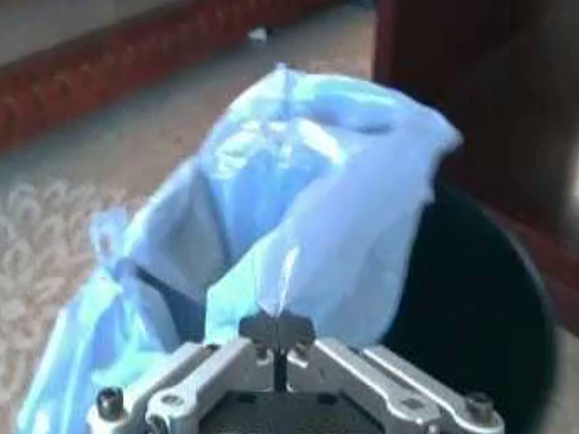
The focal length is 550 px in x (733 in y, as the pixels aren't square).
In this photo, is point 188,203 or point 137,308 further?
point 188,203

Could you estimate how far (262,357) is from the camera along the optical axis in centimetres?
16.4

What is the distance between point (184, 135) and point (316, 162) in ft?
2.038

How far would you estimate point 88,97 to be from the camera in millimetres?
797

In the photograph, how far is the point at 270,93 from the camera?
1.269ft

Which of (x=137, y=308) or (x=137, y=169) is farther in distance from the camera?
(x=137, y=169)

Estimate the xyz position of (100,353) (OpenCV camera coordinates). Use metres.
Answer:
(-0.091, 0.049, 0.263)

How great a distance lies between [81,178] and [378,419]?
780 mm

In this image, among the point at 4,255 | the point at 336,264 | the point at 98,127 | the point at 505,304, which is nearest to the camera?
the point at 336,264

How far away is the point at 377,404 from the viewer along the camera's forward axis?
0.453ft

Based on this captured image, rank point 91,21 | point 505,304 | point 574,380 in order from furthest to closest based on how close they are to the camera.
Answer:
point 91,21
point 574,380
point 505,304

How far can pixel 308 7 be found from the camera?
1.124 m

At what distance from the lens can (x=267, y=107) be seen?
0.381 m

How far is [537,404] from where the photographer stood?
264mm

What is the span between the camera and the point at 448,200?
0.351m

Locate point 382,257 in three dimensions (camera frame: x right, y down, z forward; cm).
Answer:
(4.6, 1.4, 28.2)

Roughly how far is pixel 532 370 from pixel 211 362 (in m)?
0.197

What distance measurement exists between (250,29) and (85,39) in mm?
333

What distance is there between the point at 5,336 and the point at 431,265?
492mm

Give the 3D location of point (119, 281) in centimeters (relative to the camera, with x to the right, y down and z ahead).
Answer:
(-8.8, 2.5, 28.2)

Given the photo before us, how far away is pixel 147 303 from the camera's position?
281 millimetres

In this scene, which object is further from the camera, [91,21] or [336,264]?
[91,21]

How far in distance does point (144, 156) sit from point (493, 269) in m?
0.658
